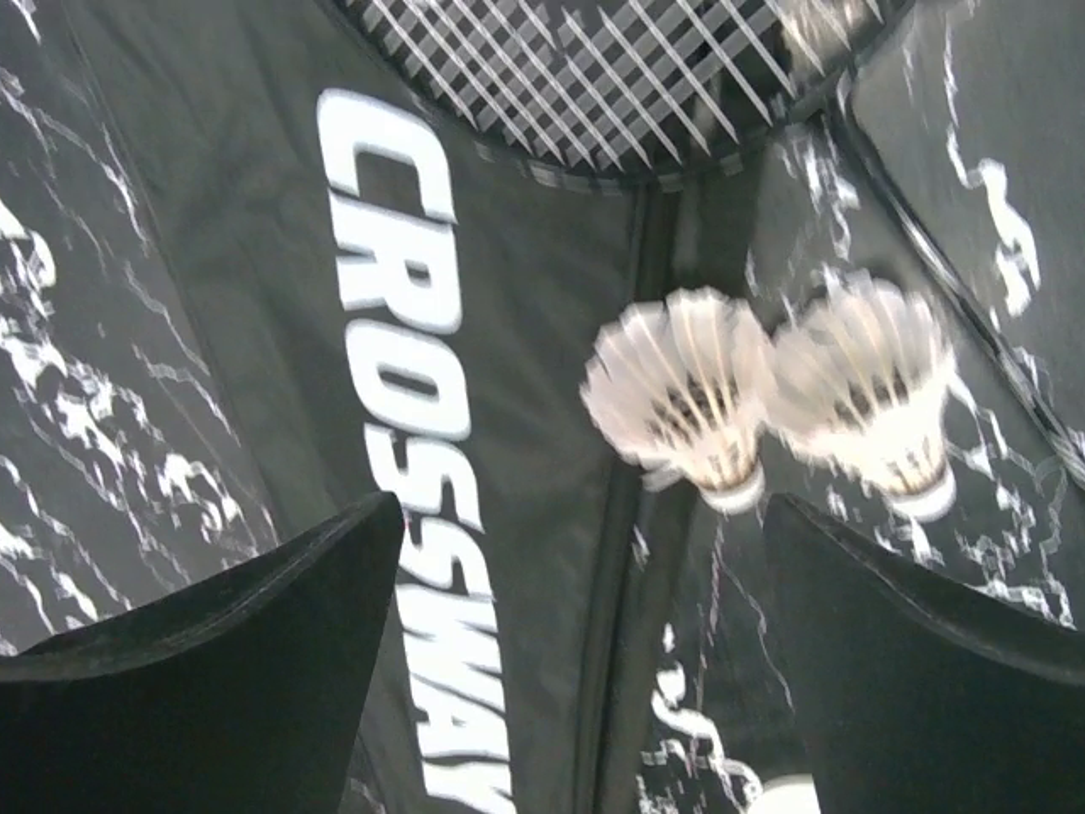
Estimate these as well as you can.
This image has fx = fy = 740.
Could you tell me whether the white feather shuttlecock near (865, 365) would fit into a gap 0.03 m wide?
No

